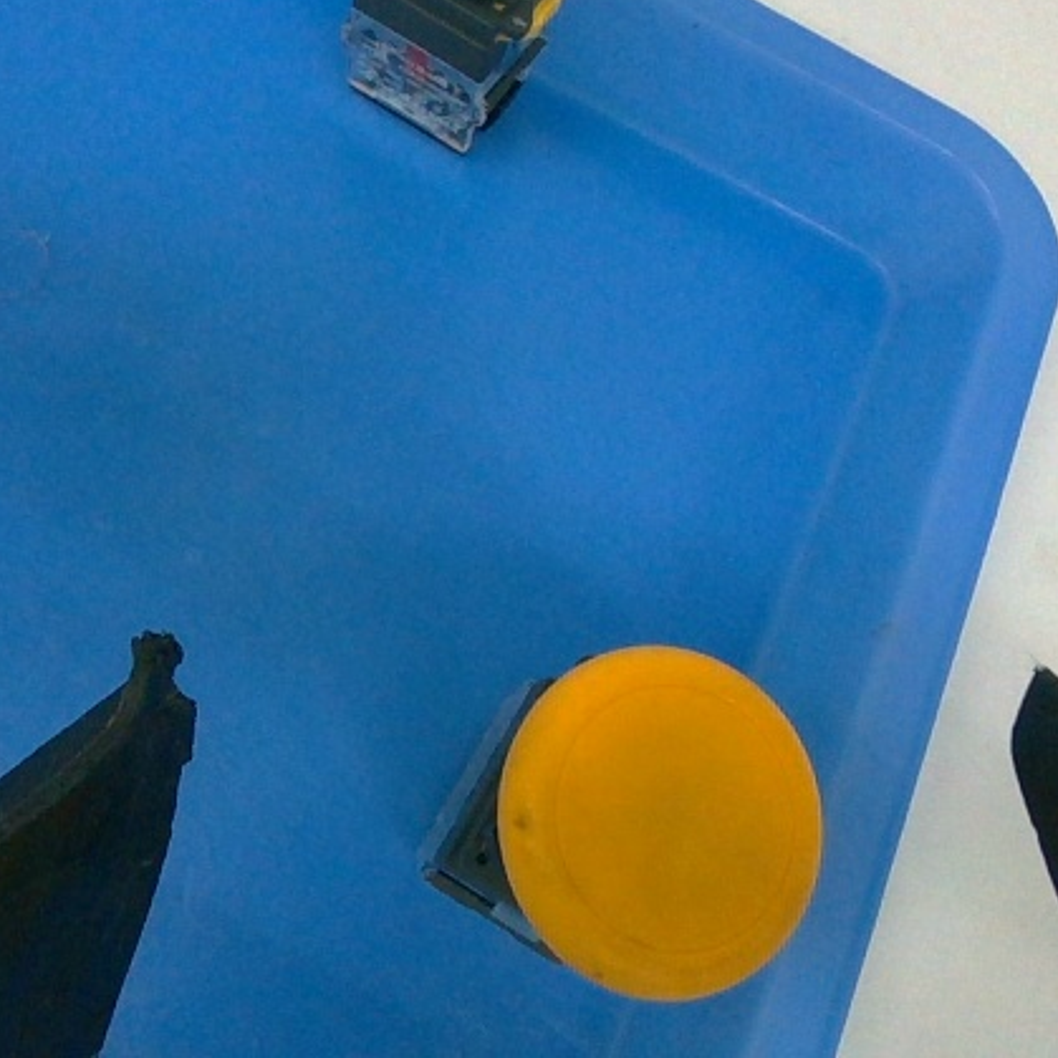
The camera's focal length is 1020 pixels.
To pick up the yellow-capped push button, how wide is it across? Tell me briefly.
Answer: 37 millimetres or so.
